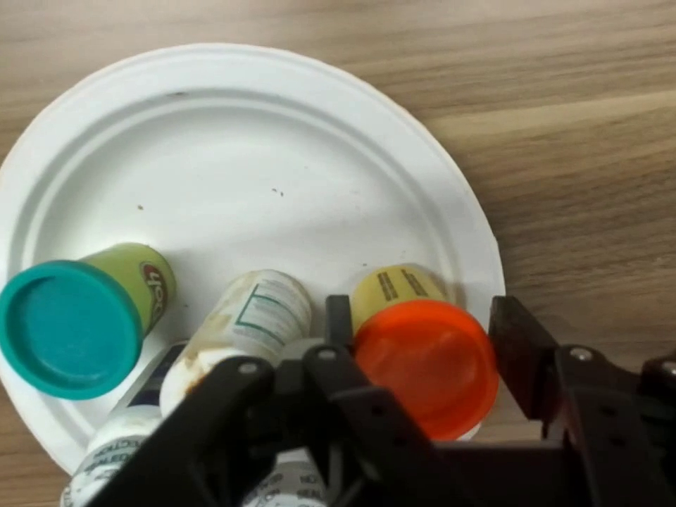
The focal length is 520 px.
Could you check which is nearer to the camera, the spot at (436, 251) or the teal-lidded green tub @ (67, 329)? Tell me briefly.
The teal-lidded green tub @ (67, 329).
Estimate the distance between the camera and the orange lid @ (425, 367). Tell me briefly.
Somewhere near 6.3 inches.
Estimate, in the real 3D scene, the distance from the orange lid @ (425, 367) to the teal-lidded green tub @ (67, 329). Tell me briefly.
About 4.9 inches apart.
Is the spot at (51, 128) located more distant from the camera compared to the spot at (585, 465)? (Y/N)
Y
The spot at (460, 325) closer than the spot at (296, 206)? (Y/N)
Y
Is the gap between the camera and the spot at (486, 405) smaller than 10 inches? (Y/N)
Y
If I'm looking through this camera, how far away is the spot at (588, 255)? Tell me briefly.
About 8.6 inches.
